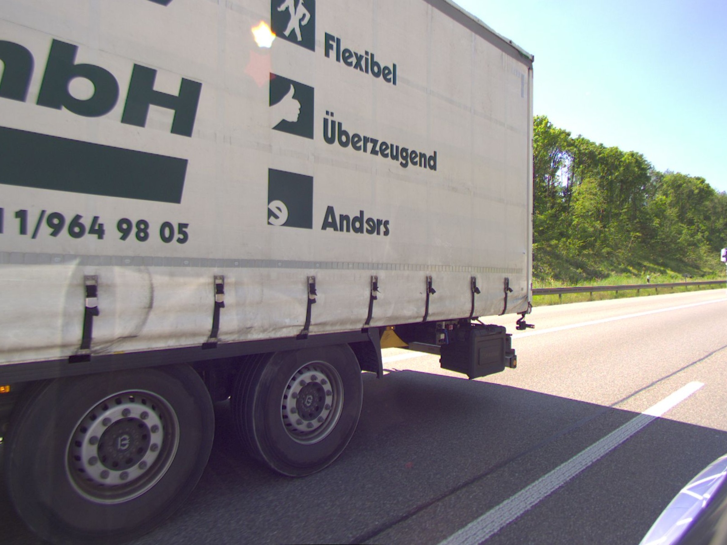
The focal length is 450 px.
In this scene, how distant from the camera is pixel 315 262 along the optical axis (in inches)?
121

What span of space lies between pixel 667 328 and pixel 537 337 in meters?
4.43

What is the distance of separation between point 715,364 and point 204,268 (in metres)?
8.24

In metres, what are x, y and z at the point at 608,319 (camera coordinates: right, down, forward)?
(7.48, 1.37, 14.42)

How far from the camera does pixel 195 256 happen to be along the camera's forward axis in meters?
2.83

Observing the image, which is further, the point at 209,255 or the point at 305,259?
the point at 305,259

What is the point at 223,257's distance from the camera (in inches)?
103

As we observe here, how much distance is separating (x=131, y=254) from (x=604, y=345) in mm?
9387

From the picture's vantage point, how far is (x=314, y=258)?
3092 millimetres

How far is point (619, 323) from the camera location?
13238 millimetres

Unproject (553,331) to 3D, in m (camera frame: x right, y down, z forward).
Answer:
(4.62, 1.38, 11.40)

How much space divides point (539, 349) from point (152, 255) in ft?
26.6

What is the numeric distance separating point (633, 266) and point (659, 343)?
3157 inches

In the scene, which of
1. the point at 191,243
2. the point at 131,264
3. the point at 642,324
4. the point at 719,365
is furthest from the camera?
the point at 642,324

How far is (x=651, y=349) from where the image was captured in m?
8.89

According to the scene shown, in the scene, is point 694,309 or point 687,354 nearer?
point 687,354

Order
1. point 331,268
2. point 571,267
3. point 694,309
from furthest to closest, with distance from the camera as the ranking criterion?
point 571,267 > point 694,309 > point 331,268

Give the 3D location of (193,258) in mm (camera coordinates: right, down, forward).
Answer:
(-965, -77, 2496)

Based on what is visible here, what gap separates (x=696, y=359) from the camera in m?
8.08

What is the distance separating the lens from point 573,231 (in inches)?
3148

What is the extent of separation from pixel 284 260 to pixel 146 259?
870 millimetres

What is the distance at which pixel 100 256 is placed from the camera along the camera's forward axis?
2146 mm
